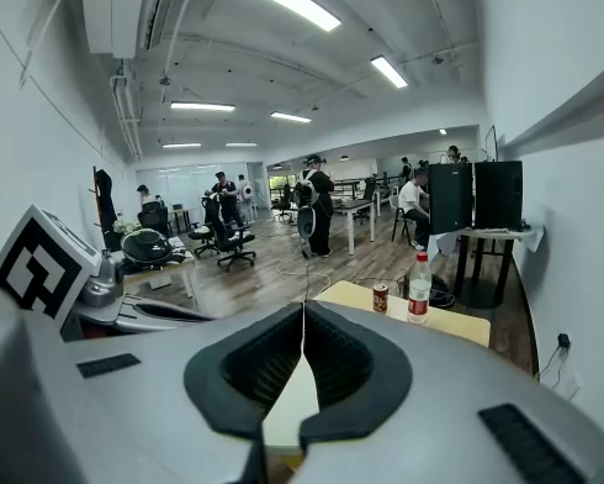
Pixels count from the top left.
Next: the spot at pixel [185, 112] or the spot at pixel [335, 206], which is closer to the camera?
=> the spot at pixel [335, 206]
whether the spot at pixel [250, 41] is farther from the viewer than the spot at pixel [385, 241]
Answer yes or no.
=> no
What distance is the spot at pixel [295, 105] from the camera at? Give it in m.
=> 4.53m
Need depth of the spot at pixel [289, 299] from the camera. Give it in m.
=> 2.00m
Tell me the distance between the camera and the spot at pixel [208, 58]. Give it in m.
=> 2.10m
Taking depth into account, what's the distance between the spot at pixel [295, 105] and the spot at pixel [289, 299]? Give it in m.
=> 5.20m
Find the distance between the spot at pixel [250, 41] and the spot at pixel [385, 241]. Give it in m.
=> 3.93m
